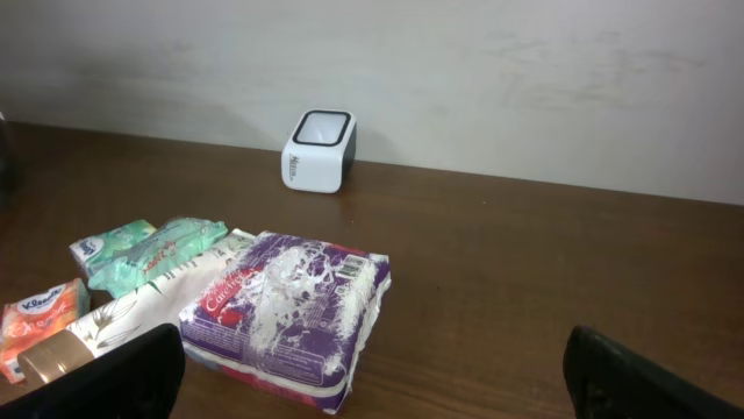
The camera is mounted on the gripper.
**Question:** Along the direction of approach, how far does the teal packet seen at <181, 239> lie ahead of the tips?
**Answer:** 0.243 meters

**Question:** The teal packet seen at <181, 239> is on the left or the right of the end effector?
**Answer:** left

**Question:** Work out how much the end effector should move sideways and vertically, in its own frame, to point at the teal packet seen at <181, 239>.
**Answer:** left: 0.181 meters, then down: 0.106 meters

